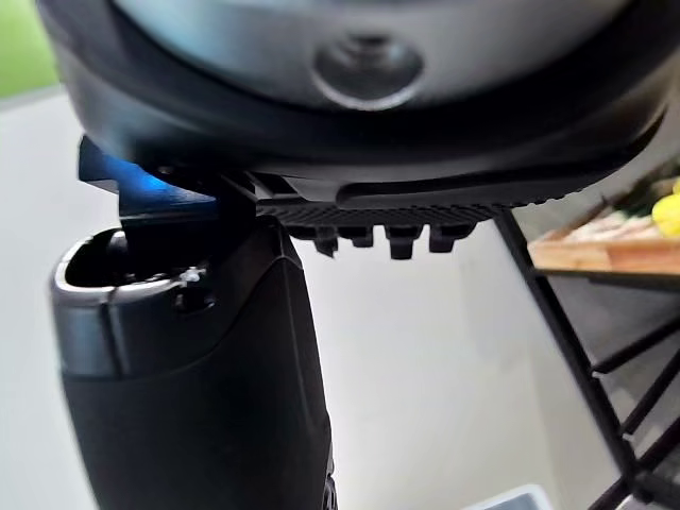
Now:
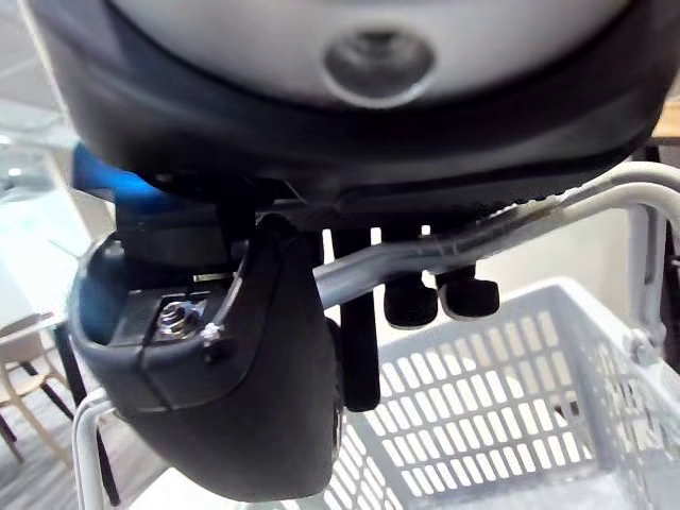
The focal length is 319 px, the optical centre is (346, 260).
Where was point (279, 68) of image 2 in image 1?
moved
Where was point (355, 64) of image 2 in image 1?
moved
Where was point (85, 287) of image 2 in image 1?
moved
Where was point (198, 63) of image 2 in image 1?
on the gripper
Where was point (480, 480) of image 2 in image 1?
out of view
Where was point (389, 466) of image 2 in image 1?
out of view
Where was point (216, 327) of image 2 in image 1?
moved
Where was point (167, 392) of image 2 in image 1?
on the gripper
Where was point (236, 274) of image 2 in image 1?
moved
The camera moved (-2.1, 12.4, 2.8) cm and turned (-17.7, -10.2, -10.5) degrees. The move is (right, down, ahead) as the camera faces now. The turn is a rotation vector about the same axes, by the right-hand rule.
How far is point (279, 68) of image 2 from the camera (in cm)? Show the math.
In image 1: it moved, so can't triangulate
Estimated depth ≈ 4.3 cm
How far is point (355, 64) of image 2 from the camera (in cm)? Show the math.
In image 1: it moved, so can't triangulate
Estimated depth ≈ 4.3 cm
